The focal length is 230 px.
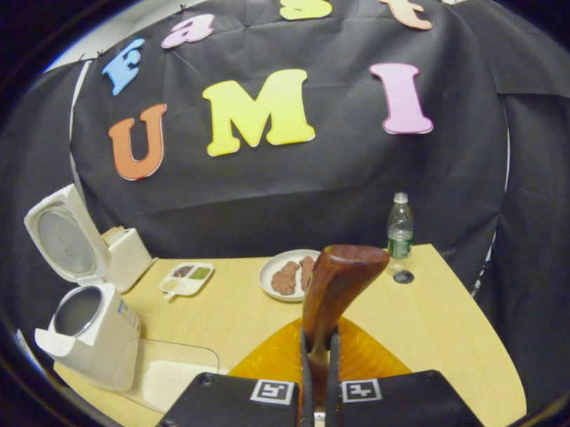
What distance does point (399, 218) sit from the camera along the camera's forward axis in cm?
46.7

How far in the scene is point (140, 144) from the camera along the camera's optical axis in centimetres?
73.0

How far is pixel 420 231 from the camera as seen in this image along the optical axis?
0.72 metres

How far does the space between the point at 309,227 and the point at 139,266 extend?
2.162 feet

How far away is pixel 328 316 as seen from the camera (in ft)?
0.33

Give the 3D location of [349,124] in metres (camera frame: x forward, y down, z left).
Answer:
(0.657, -0.329, -0.197)

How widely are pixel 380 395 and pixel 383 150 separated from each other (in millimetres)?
737

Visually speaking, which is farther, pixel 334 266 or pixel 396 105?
pixel 396 105

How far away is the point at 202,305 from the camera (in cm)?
52.7

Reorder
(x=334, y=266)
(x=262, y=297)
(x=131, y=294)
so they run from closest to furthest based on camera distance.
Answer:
(x=334, y=266)
(x=262, y=297)
(x=131, y=294)

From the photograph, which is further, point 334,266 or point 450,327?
point 450,327

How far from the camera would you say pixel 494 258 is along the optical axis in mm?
631

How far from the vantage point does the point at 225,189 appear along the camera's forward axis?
0.76 metres

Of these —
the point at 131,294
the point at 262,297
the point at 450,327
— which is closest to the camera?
the point at 450,327

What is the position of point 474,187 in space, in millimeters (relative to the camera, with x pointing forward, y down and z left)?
(620, -132, -692)

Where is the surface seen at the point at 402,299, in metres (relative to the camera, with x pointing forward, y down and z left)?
(0.416, 0.214, -0.255)

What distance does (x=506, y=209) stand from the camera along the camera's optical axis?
1.833 ft

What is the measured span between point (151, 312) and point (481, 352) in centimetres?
79.8

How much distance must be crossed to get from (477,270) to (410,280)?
2.010ft

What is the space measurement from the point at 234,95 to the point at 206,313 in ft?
2.51

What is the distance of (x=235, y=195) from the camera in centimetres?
76.4

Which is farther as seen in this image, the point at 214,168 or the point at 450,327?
the point at 214,168

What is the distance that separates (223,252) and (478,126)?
44.10 inches
